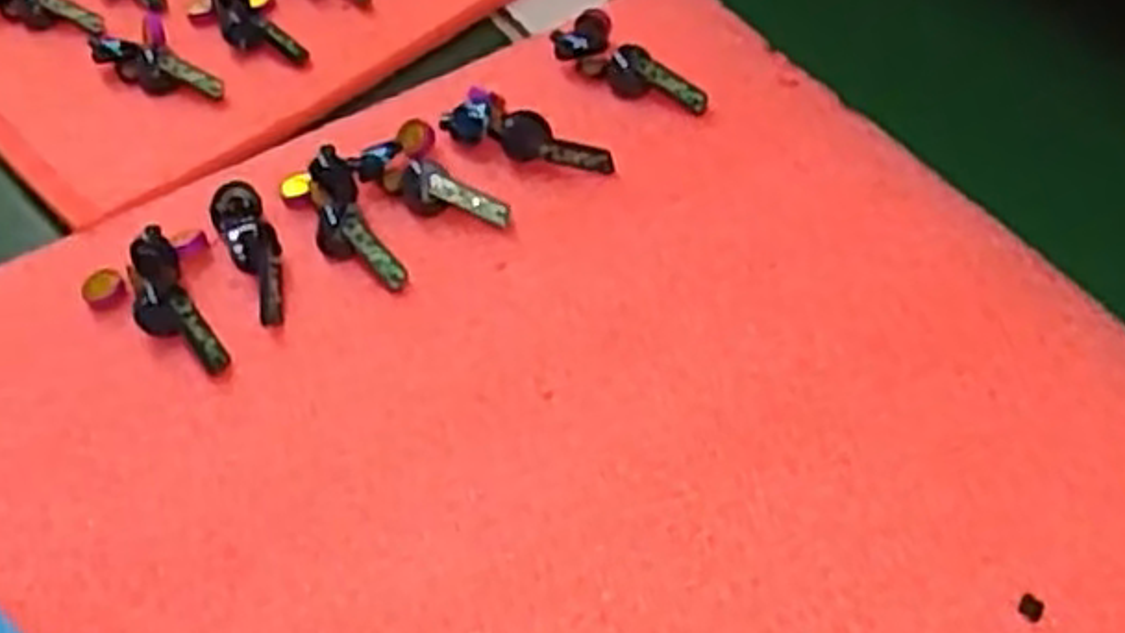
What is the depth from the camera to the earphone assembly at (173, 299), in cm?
34.7
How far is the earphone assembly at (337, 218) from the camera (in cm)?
36.3
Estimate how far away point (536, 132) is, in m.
0.38
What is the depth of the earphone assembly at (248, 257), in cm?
35.9
